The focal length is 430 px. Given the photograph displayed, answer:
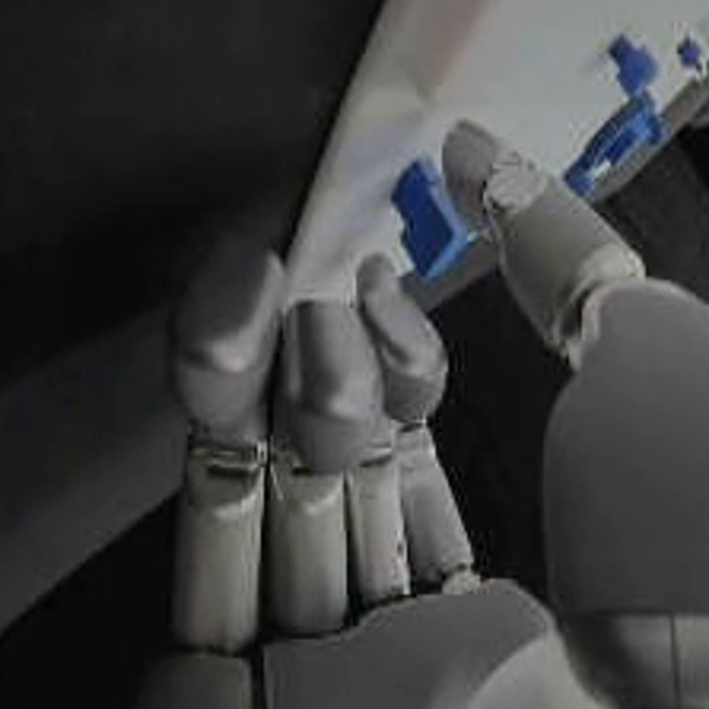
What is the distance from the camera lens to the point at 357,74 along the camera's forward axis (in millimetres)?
86

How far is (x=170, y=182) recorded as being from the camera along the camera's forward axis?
3.30 inches

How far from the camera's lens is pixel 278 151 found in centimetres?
9.7

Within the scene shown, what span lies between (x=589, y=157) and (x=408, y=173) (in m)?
0.185

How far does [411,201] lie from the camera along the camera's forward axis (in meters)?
0.124

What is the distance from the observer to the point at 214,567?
80 millimetres

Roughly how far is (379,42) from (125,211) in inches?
2.26

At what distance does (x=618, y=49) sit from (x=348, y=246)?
0.103 meters

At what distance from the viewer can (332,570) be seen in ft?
0.293

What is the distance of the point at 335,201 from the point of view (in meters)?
0.117

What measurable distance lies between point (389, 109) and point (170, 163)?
0.050m

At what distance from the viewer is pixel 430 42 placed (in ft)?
0.239

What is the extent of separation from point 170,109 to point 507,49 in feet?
0.220

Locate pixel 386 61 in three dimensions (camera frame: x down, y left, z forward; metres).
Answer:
(-0.048, -0.004, 0.081)

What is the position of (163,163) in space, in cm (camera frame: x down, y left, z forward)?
(-2.9, 3.9, 7.9)

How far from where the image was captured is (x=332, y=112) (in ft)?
0.317

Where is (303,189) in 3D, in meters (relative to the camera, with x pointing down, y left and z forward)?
(-0.035, 0.015, 0.115)

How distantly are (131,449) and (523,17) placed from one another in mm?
187
